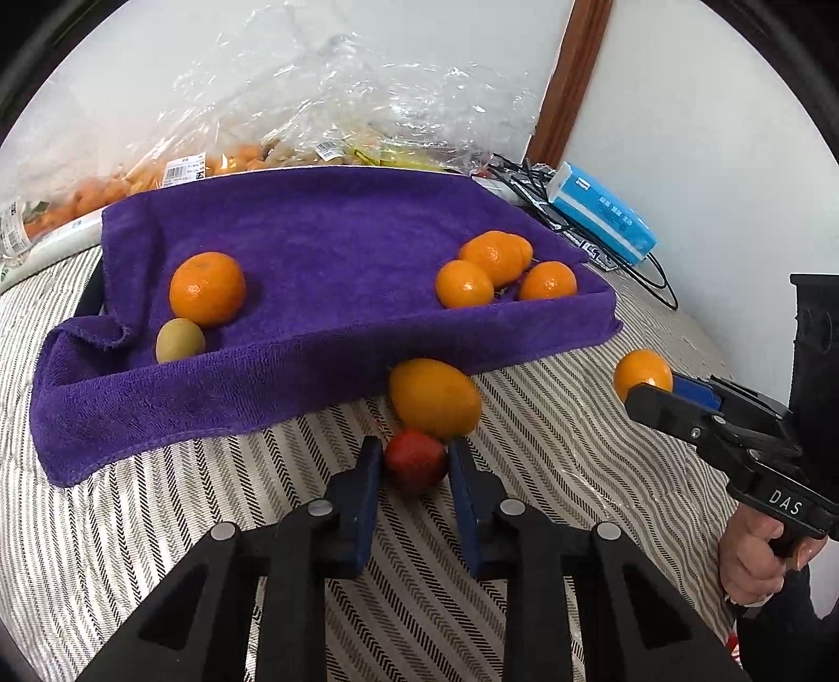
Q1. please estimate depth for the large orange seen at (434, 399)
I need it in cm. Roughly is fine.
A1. 12 cm

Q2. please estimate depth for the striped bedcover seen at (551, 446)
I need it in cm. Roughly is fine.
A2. 15 cm

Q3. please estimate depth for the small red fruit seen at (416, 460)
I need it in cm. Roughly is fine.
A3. 11 cm

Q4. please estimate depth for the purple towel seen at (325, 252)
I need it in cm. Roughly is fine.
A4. 20 cm

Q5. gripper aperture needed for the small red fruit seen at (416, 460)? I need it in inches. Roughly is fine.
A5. 1 in

